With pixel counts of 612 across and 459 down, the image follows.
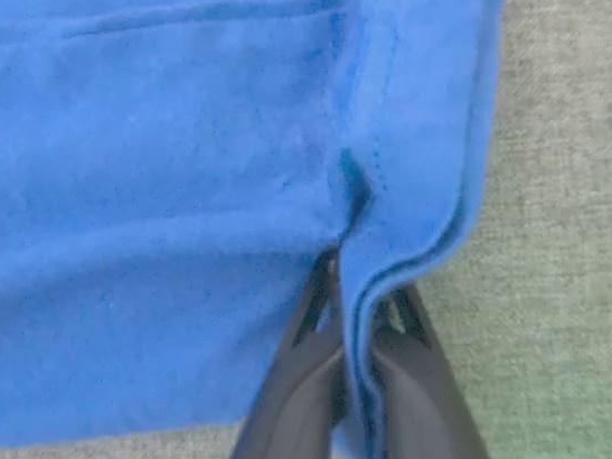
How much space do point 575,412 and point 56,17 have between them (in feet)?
0.404

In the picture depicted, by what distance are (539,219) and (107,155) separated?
80 millimetres

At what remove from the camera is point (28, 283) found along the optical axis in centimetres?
10.6

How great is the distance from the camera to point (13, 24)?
114 mm

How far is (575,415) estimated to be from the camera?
3.60 inches

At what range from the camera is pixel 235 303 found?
101 millimetres

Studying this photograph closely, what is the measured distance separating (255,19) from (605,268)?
0.079 metres

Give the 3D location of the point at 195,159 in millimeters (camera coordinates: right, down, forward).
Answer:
(-20, -13, 104)

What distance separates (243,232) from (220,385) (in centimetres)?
2.8

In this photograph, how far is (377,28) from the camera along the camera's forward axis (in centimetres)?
9.5

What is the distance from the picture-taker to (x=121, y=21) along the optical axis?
11.0cm

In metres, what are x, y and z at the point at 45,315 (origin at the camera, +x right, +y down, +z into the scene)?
(-0.048, 0.016, 0.106)

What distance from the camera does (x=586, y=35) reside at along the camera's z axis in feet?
0.322

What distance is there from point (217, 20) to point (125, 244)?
1.79 inches

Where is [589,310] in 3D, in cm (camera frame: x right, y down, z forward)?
(5.0, 1.4, 9.3)

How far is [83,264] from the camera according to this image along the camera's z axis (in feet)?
0.341

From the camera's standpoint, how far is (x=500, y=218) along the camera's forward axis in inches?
3.80
